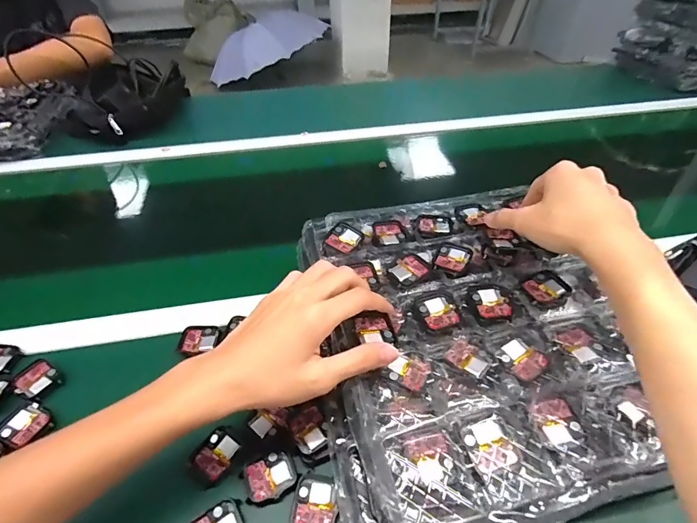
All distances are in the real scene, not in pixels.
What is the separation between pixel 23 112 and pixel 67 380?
2.153ft

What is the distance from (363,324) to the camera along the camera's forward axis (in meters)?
0.361

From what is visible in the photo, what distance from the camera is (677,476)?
9.01 inches

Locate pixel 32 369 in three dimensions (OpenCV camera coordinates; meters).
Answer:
(-0.337, 0.116, 0.420)

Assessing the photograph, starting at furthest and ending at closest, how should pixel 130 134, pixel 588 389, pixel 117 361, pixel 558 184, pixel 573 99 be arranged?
pixel 573 99
pixel 130 134
pixel 117 361
pixel 558 184
pixel 588 389

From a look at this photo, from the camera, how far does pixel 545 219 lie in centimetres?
33.9

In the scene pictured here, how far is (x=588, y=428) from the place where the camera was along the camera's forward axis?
300 mm

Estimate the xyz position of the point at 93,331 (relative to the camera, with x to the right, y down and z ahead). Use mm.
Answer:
(-300, 82, 465)

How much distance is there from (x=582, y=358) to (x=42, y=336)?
1.877ft

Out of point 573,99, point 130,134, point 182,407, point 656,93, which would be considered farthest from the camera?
point 573,99

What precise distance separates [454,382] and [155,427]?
233 millimetres

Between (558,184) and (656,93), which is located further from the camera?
(656,93)

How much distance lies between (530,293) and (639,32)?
1.111 metres

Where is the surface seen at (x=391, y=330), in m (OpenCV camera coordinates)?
(0.039, 0.063, 0.361)

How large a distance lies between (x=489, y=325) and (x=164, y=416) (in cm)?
27.9

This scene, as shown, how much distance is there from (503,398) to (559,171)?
0.215m

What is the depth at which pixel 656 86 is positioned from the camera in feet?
3.396

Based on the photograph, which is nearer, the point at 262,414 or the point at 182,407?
the point at 182,407

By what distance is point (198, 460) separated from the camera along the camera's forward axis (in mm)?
356

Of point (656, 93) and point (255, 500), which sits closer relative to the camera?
point (255, 500)

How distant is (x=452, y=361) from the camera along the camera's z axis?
348 millimetres

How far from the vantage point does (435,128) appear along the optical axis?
860 mm

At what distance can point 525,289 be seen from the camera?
0.395 meters
